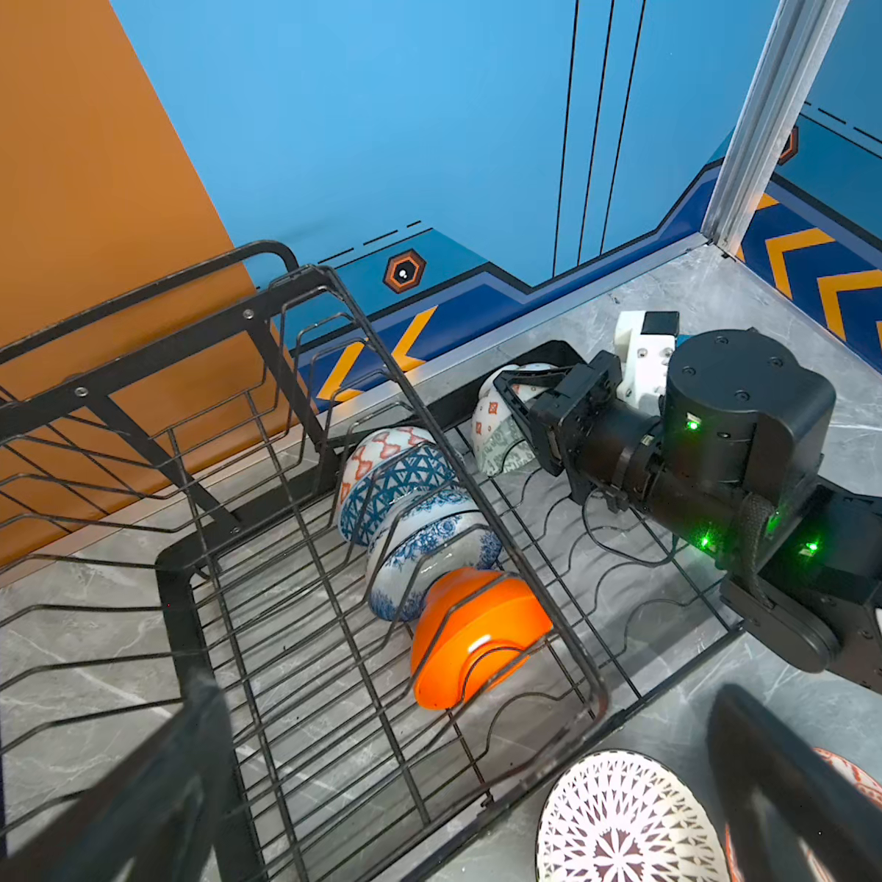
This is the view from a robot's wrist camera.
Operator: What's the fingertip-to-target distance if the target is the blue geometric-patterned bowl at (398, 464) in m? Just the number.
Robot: 0.288
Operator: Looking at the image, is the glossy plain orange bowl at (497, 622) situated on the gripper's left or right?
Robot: right
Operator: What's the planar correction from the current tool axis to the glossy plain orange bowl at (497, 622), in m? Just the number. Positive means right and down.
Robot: 0.020, 0.169
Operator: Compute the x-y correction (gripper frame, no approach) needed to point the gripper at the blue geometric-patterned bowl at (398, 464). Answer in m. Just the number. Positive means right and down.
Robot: -0.052, 0.100
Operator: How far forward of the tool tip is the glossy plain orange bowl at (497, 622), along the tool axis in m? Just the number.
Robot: 0.183
